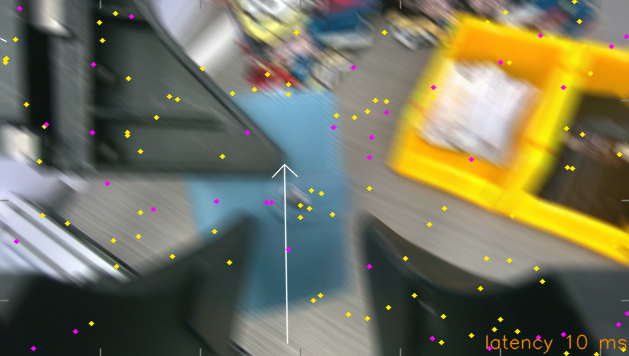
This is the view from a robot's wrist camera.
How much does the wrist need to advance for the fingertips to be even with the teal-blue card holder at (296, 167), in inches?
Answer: 0.9
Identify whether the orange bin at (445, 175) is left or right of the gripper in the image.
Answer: right
